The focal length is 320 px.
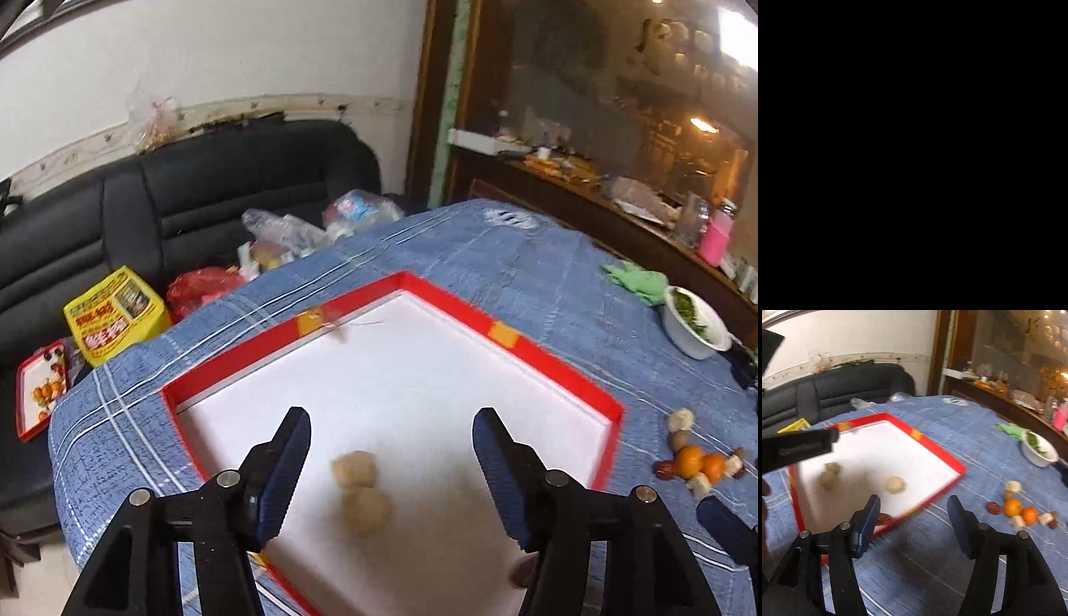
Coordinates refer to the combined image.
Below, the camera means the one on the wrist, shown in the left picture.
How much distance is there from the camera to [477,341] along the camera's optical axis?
30.1 centimetres

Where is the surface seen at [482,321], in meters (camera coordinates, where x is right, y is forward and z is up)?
(0.099, 0.296, -0.011)

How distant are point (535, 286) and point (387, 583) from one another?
393 mm

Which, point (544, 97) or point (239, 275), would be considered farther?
point (544, 97)

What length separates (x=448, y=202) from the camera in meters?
1.265

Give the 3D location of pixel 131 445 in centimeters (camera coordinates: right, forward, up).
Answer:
(-17.4, 16.2, -9.1)

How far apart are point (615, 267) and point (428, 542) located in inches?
23.64

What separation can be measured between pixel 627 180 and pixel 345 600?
120.9 centimetres

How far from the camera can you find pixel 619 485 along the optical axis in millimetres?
176

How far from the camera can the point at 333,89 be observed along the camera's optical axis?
118.5 cm

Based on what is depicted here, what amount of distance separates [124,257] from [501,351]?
103.3 centimetres

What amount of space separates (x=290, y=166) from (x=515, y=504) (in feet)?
3.933

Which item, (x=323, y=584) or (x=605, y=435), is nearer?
(x=323, y=584)

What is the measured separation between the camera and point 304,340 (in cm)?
27.2

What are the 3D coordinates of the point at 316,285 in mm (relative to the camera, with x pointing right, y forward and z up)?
(-68, 349, 26)

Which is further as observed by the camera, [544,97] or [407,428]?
[544,97]

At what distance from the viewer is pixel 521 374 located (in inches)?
10.61

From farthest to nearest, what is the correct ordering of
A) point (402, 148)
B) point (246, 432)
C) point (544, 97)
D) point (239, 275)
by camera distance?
point (402, 148), point (544, 97), point (239, 275), point (246, 432)

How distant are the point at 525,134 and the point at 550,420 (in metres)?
1.169

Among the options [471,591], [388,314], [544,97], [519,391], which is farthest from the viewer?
[544,97]

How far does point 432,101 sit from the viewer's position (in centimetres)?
119.7

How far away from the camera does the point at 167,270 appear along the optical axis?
0.839 meters

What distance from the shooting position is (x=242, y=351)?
227 millimetres
